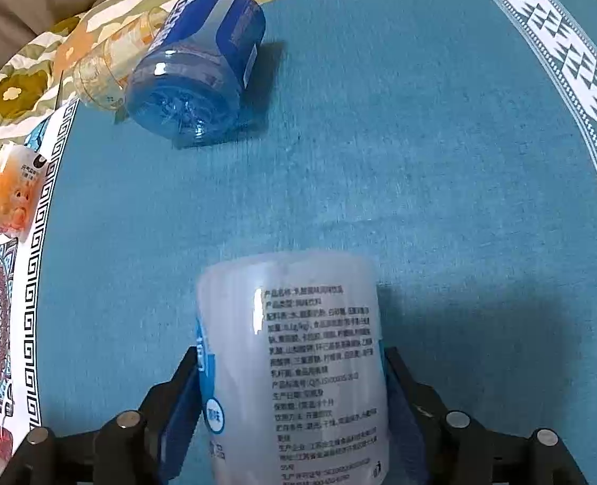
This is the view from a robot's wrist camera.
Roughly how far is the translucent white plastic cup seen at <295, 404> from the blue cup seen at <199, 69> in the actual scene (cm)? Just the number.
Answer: 14.6
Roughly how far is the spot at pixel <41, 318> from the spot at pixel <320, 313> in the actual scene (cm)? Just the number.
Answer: 24.7
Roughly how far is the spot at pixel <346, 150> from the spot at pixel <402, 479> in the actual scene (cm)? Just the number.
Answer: 15.4
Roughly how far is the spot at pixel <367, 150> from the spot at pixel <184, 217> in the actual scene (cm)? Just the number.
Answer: 10.4
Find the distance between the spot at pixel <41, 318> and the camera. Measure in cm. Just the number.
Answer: 19.9
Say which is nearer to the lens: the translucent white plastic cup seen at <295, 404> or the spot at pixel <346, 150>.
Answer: translucent white plastic cup seen at <295, 404>
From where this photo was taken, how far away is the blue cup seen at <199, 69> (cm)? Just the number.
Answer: 13.6
